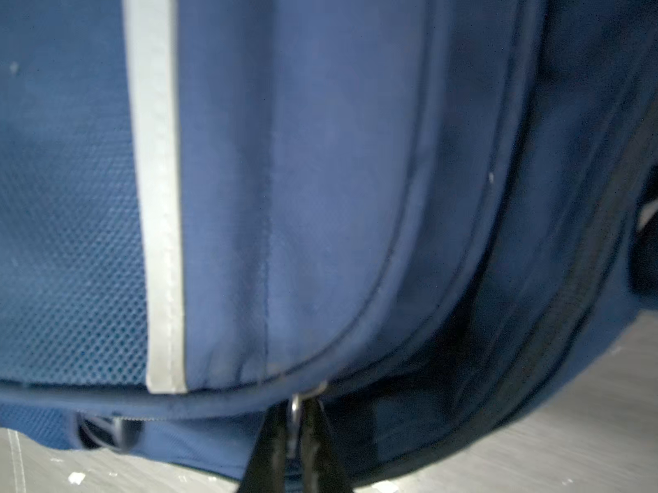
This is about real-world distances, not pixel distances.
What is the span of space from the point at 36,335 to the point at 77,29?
0.062m

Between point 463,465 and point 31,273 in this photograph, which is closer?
point 31,273

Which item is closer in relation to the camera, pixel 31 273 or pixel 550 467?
pixel 31 273

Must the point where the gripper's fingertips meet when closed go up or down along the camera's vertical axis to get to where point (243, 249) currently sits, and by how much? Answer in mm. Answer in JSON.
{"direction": "up", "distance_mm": 50}

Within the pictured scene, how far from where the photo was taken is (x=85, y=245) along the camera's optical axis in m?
0.054

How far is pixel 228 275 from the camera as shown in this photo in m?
0.058

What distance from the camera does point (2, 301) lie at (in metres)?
0.056

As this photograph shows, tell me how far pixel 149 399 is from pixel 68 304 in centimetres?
2.8

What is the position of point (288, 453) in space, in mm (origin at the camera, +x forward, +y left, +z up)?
(64, 10, -46)

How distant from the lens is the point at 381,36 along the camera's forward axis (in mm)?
53

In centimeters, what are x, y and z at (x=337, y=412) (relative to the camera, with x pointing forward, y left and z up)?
(9.9, -0.2, -5.5)

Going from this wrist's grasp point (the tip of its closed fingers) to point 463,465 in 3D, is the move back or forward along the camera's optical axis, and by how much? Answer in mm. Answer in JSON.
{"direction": "forward", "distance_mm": 45}

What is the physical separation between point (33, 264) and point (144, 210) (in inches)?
1.28

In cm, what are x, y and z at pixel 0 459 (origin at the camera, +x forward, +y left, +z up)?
(21.8, 30.0, -18.3)

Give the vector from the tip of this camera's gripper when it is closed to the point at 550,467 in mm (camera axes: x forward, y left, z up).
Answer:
(38, -107, -39)

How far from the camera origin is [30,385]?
5.7 centimetres

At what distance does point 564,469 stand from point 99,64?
0.677 ft

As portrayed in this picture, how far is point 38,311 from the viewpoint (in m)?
0.056

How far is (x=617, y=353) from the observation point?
0.131 m

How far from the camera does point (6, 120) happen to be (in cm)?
5.2

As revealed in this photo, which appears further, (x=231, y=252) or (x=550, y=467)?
(x=550, y=467)

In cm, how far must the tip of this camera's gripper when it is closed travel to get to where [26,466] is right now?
30.3

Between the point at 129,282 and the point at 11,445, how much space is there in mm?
333

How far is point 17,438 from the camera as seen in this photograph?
215 millimetres
